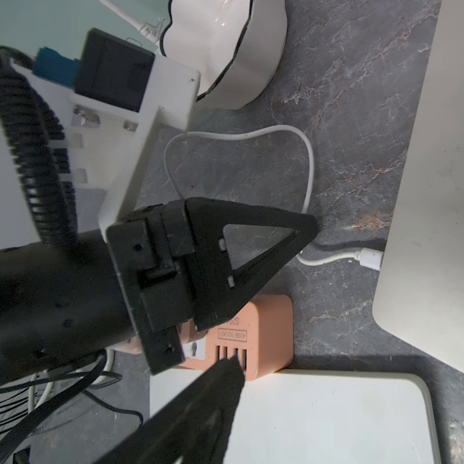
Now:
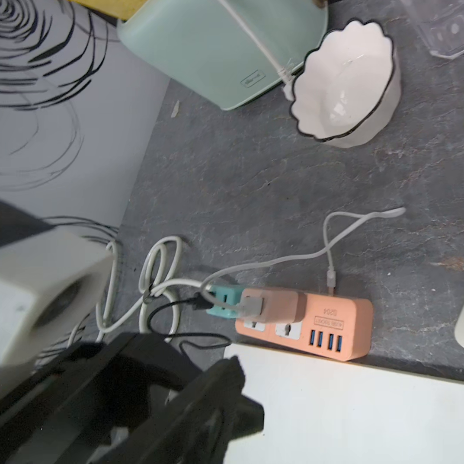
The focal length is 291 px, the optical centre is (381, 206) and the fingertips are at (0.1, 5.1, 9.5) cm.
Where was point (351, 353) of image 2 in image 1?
[259, 369]
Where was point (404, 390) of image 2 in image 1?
[329, 396]
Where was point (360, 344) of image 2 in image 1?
[274, 352]
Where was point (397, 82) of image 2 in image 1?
[278, 7]
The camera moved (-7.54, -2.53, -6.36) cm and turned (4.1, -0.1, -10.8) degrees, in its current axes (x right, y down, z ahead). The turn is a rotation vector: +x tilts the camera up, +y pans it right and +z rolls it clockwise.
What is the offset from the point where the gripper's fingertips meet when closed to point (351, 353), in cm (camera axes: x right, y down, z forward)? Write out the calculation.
Match in image 1: (259, 369)
Lens distortion: small
With the camera's turn undone = (259, 369) rotated by (-4.1, 0.1, 10.8) degrees = (223, 370)
Parallax in x = 223 - 351 = -128 px
Pixels from centre = 223 - 381 = -158 px
Depth = (focal length × move right - pixels from centre × move ahead) / parallax = (291 × (-7.54) - (-158) × (-6.36)) / (-128) = (-2194.14 - 1004.88) / (-128) = -3199.02 / (-128) = 25.0 cm
Right of the camera ≈ -2.5 cm
Down from the camera ≈ 11.8 cm
From the fingertips = (right, down, depth) - fingertips = (-2.5, 11.8, 25.0) - (0.1, 5.1, 9.5) = (-2.6, 6.7, 15.5) cm
Between the fingers? no
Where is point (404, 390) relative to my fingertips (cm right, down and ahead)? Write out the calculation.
Match in image 1: (329, 396)
Lens distortion: small
With the camera's turn undone = (329, 396) rotated by (-4.1, 0.1, 10.8) degrees = (289, 413)
Parallax in x = 289 - 404 = -115 px
Pixels from centre = 289 - 381 = -92 px
Depth = (focal length × move right - pixels from centre × move ahead) / parallax = (291 × (-7.54) - (-92) × (-6.36)) / (-115) = (-2194.14 - 585.12) / (-115) = -2779.26 / (-115) = 24.2 cm
Right of the camera ≈ 1.9 cm
Down from the camera ≈ 14.3 cm
From the fingertips = (right, down, depth) - fingertips = (1.9, 14.3, 24.2) - (0.1, 5.1, 9.5) = (1.8, 9.2, 14.7) cm
Between the fingers? no
